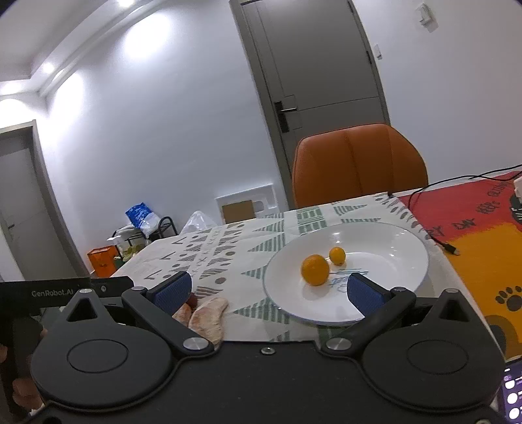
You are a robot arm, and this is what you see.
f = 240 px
Estimate the distance that separates the white plate at (387,253) and the yellow fruit at (314,267).
10.7 cm
Not the length, the width: how wide is the yellow fruit at (314,267)?
3.5 cm
Please report the distance between the lens and the white plate.
30.2 cm
